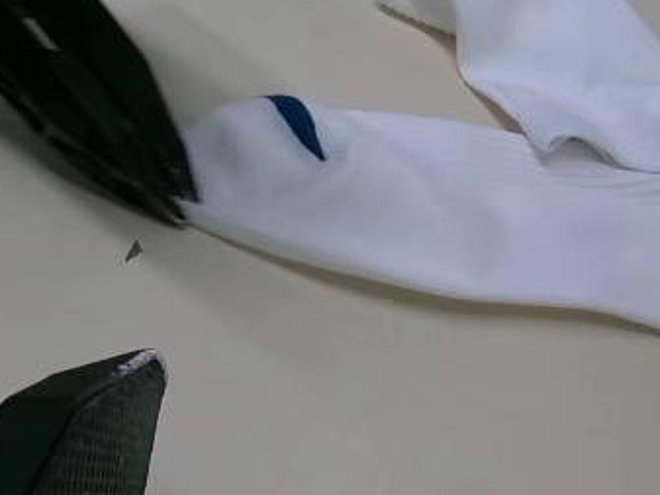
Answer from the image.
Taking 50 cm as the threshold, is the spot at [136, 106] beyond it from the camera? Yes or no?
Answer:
no
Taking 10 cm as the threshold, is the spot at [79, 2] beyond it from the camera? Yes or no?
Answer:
yes
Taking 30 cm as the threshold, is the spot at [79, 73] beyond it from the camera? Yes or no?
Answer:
no
